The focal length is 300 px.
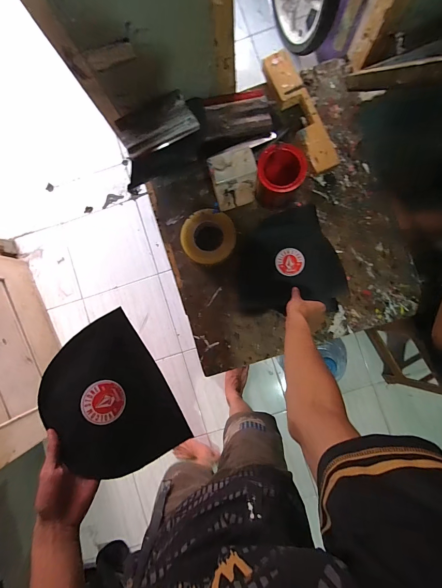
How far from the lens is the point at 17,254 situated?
1550 mm

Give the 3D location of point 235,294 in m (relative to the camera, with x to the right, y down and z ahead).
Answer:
(0.040, 0.001, 0.823)

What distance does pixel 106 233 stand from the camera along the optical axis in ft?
5.07

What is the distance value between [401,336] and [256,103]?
116.5 centimetres

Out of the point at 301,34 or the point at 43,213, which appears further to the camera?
the point at 43,213

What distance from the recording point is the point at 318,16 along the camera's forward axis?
123.9cm

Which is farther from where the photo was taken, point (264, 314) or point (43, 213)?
point (43, 213)

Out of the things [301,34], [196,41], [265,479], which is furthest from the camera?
[301,34]

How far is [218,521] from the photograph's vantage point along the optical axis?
0.44m

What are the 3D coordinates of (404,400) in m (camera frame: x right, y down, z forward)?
(0.833, 0.482, 1.364)

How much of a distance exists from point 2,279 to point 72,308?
1.033 ft

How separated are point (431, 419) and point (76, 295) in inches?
69.52

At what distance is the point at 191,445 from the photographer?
1401 mm

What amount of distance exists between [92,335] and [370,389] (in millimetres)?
1307

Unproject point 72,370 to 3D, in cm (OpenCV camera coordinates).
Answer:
(-26.1, 13.4, 52.9)

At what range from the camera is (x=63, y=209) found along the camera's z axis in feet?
5.18

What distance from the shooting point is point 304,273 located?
810 mm

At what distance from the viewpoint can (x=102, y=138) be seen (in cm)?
159.6

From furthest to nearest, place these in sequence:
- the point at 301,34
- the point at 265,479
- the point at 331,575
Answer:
the point at 301,34
the point at 265,479
the point at 331,575

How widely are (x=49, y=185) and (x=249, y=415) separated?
4.976 ft

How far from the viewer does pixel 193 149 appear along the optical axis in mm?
791

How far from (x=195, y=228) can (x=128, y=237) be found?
85.8 cm
